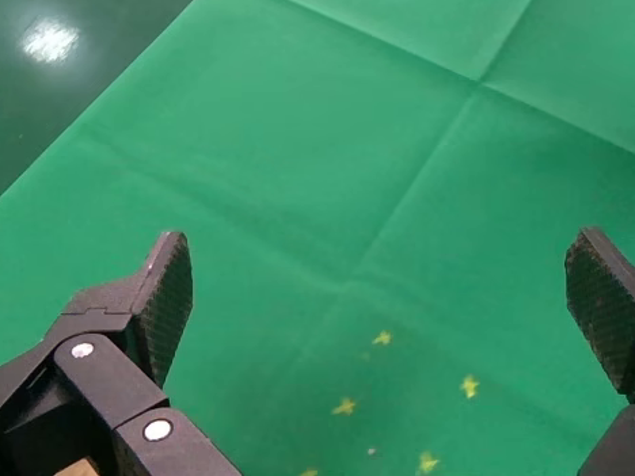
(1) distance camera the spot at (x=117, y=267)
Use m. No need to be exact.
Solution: 0.55 m
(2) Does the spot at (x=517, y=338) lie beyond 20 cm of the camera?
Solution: yes
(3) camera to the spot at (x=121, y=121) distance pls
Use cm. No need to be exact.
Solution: 62 cm
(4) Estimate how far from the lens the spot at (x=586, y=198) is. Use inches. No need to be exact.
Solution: 22 in
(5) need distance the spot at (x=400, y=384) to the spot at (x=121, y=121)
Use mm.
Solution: 385 mm
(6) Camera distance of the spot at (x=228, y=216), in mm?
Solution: 568 mm
